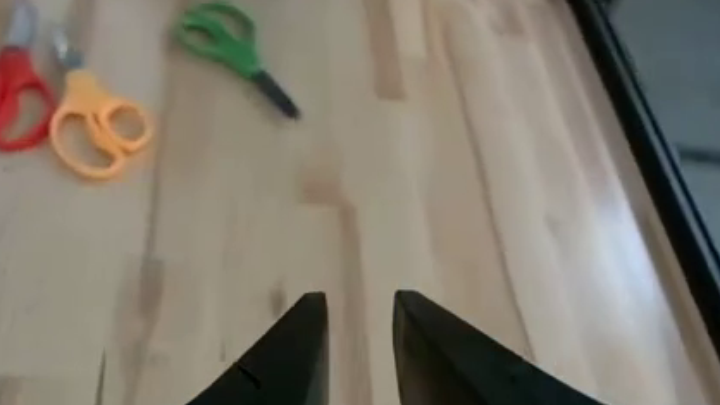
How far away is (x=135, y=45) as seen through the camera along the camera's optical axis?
367 mm

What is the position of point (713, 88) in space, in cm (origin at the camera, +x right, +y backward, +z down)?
(135.0, -226.0, -43.2)

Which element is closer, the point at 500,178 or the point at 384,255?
the point at 384,255

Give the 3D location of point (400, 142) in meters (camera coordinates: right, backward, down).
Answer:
(0.027, -0.387, -0.041)

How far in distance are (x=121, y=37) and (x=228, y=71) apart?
0.074m

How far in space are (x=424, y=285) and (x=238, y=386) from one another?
267 millimetres

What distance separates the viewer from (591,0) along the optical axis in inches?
21.28

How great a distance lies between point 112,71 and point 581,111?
1.150 ft

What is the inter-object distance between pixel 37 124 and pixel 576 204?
1.147 ft

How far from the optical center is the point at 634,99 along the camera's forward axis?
1.532 ft

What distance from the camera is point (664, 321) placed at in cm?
36.3

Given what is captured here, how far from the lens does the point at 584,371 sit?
1.068 ft

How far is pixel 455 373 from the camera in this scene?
0.073 metres

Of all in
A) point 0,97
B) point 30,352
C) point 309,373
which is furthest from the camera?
point 0,97

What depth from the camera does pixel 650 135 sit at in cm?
44.4

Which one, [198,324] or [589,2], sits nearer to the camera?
[198,324]

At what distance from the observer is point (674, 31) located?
2.428 meters

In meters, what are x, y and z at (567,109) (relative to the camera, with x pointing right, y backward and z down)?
(0.162, -0.458, -0.073)

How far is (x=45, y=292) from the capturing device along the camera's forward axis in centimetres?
26.1

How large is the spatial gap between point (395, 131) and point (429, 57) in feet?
0.295

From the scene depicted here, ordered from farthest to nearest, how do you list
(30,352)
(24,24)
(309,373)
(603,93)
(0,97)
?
(603,93) → (24,24) → (0,97) → (30,352) → (309,373)

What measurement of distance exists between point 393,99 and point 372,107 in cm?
2.0

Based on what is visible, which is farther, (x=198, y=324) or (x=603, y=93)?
(x=603, y=93)
